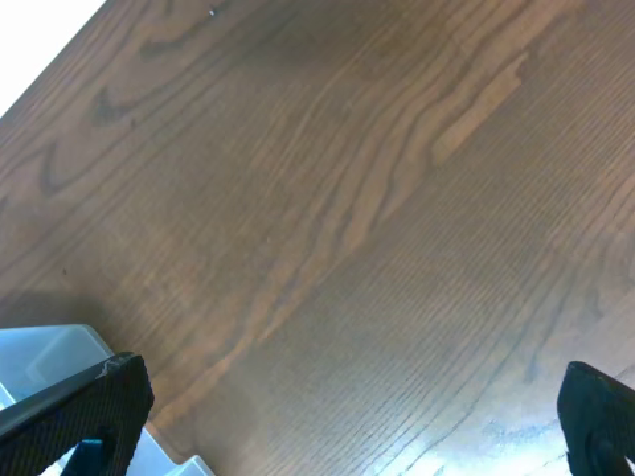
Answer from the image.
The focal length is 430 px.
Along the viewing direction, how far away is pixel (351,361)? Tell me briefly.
About 368 mm from the camera.
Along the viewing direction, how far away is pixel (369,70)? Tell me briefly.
About 375 mm from the camera.
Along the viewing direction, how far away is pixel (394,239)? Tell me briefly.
About 364 mm from the camera.
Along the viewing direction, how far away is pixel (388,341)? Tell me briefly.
About 362 mm from the camera.
